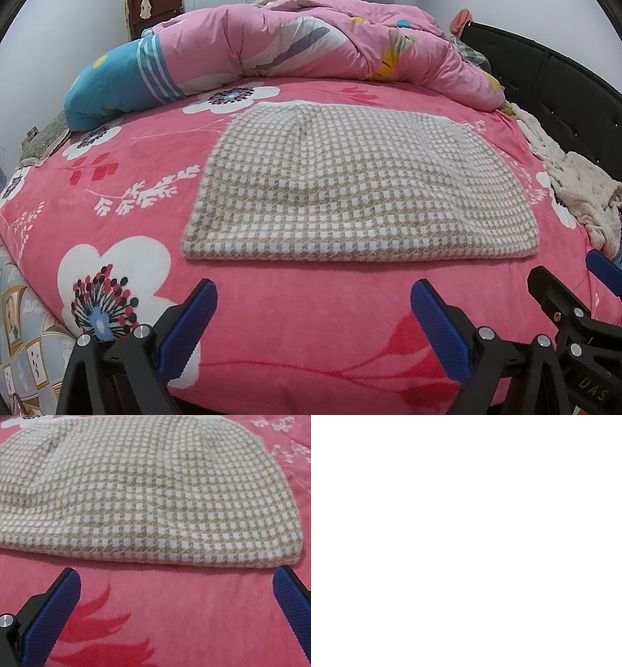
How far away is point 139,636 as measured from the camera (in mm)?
203

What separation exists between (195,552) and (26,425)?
573 mm

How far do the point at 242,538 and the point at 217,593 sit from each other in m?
0.066

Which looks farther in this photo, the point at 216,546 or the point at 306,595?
the point at 216,546

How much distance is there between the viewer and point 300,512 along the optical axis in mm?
291

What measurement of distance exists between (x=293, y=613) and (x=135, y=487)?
22.2cm

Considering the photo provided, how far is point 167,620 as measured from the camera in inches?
8.36

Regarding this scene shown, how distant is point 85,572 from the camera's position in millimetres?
245

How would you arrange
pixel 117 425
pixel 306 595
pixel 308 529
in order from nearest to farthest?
pixel 306 595
pixel 308 529
pixel 117 425

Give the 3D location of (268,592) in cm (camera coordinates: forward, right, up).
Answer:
(22.4, 11.3, -5.7)

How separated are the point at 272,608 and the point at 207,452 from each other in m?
0.219

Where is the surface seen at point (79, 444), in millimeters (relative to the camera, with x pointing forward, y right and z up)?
(322, -114, 138)

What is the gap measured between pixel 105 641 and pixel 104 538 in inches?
4.04

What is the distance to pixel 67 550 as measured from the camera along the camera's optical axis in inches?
9.60

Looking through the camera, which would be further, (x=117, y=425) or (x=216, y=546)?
(x=117, y=425)

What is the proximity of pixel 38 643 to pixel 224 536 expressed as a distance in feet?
0.703

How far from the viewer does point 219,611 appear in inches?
8.49

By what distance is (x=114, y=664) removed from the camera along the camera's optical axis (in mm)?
186

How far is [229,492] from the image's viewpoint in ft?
0.913

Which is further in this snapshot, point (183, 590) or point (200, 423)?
point (200, 423)

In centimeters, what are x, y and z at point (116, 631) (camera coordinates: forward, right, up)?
(20.6, -3.7, -8.2)

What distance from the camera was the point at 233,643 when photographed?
0.635 feet

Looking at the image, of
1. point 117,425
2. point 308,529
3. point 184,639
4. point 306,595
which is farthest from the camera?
point 117,425
